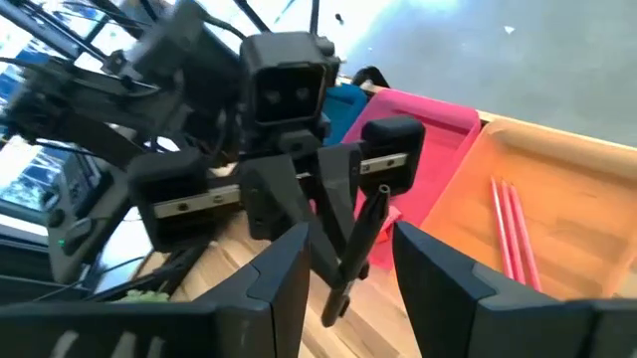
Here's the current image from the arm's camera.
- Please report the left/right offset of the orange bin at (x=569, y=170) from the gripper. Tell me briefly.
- Around 29.9 cm right.
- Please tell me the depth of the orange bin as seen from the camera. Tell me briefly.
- It's roughly 40.3 cm from the lens.
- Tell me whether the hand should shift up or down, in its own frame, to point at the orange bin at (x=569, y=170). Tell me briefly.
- It's down in the gripper's frame.
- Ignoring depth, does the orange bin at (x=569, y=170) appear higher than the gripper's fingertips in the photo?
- Yes.
